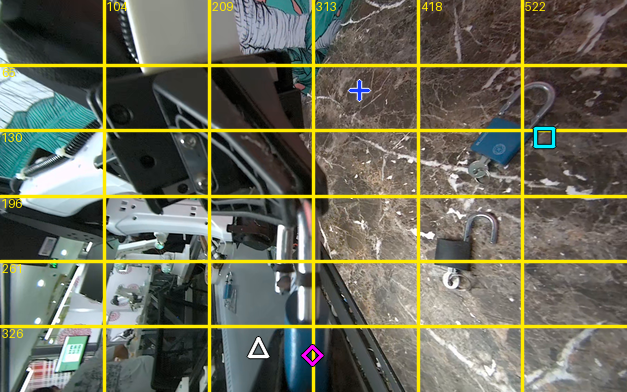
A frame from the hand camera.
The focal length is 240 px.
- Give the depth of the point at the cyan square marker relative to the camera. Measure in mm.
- 230 millimetres.
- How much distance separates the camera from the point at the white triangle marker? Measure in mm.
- 526 millimetres.
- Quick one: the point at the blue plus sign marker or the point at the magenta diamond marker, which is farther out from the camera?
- The point at the blue plus sign marker.
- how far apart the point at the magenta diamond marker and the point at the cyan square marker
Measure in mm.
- 287 millimetres.
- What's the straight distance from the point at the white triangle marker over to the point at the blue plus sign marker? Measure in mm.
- 561 millimetres.
